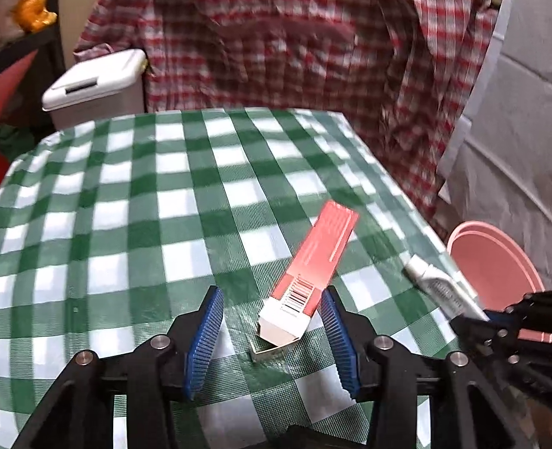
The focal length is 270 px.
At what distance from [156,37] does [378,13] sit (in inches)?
18.66

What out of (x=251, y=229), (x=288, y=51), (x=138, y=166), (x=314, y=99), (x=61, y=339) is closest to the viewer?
(x=61, y=339)

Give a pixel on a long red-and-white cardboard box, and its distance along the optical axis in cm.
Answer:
(311, 279), 14.8 cm

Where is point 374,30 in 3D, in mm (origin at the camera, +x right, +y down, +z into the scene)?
(198, -386, 398)

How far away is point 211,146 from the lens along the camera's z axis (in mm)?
268

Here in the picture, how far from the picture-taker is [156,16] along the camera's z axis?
40.8 centimetres

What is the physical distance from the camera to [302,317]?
0.132 m

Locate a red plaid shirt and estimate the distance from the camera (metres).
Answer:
[294, 31], 0.444 metres

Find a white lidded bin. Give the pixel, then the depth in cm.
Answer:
(96, 89), 32.2 cm

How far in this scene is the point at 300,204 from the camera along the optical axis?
23.2cm

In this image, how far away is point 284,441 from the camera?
0.111 metres

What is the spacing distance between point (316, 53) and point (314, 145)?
319 millimetres

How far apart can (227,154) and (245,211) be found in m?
0.080

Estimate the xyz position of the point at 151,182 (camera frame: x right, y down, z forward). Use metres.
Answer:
(-0.114, -0.038, 0.221)

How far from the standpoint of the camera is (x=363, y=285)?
0.612 feet

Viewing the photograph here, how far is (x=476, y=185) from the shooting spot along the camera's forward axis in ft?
1.264

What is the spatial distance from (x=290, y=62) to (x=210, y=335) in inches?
22.43

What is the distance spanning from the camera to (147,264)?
0.559 ft

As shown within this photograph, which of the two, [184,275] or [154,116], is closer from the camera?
[184,275]
